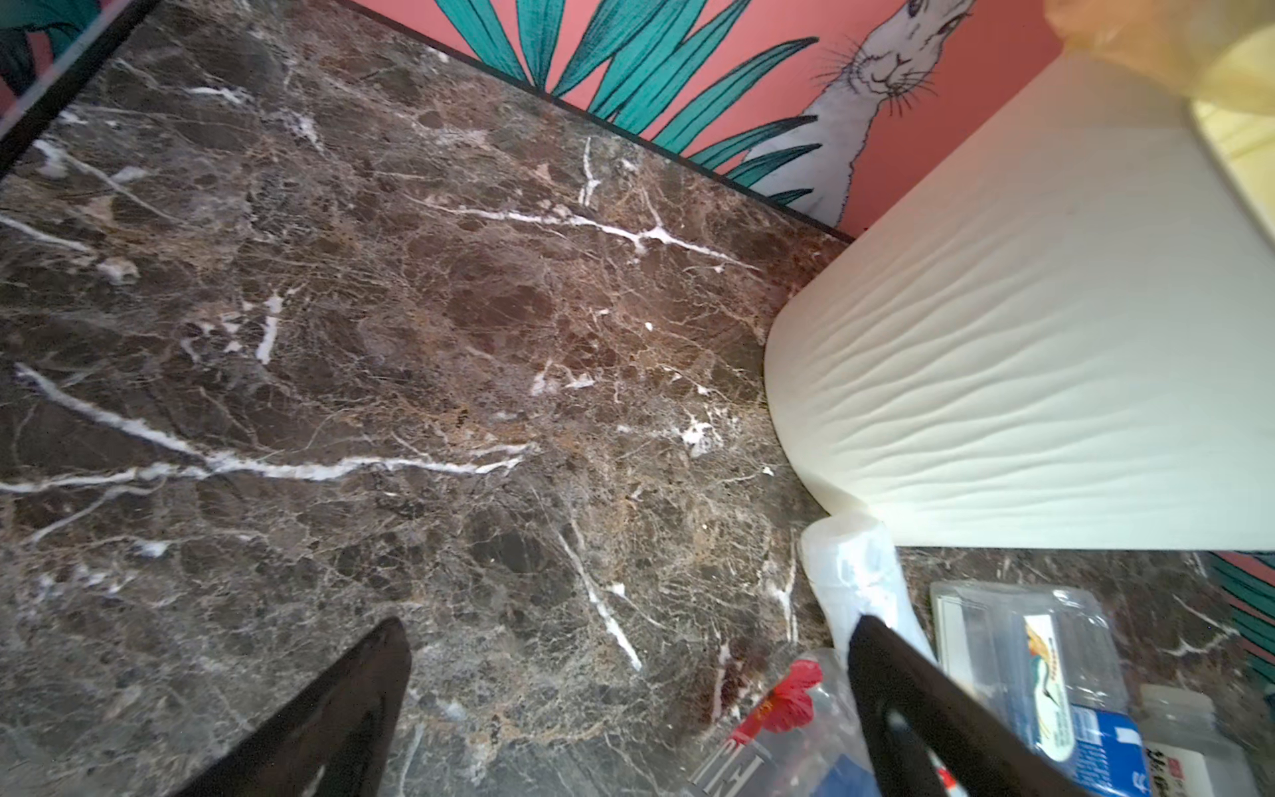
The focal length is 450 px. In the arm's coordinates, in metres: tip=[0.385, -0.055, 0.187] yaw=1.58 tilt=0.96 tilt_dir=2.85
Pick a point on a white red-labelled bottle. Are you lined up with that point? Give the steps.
White red-labelled bottle: at (855, 573)
Where the gripper would land, going straight down: (501, 619)
Error right in the image ≈ 0.196 m
Error up in the image ≈ 0.022 m
Image right, in the arm's axes = (cos(yaw), sin(yaw)) = (cos(1.58), sin(1.58)) = (-0.009, 1.000)
Image up, in the arm's axes = (-sin(yaw), cos(yaw)) = (-1.000, -0.009)
Move = error right × image right + error up × image up = 0.196 × (-0.009, 1.000) + 0.022 × (-1.000, -0.009) = (-0.024, 0.196) m
Target = tip + move = (0.385, -0.055) + (-0.024, 0.196) = (0.361, 0.141) m
Length of the move = √((-0.024)² + 0.196²) = 0.197 m
Lined up (within 0.02 m)? 0.197 ≥ 0.02, so no
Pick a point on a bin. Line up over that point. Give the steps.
Bin: at (1036, 344)
Where the gripper would land, going straight down: (501, 619)
Error right in the image ≈ 0.185 m
Error up in the image ≈ 0.100 m
Image right, in the arm's axes = (cos(yaw), sin(yaw)) = (cos(1.58), sin(1.58)) = (-0.009, 1.000)
Image up, in the arm's axes = (-sin(yaw), cos(yaw)) = (-1.000, -0.009)
Move = error right × image right + error up × image up = 0.185 × (-0.009, 1.000) + 0.100 × (-1.000, -0.009) = (-0.102, 0.184) m
Target = tip + move = (0.385, -0.055) + (-0.102, 0.184) = (0.283, 0.129) m
Length of the move = √((-0.102)² + 0.184²) = 0.210 m
Lined up already (within 0.02 m)? 0.210 ≥ 0.02, so no
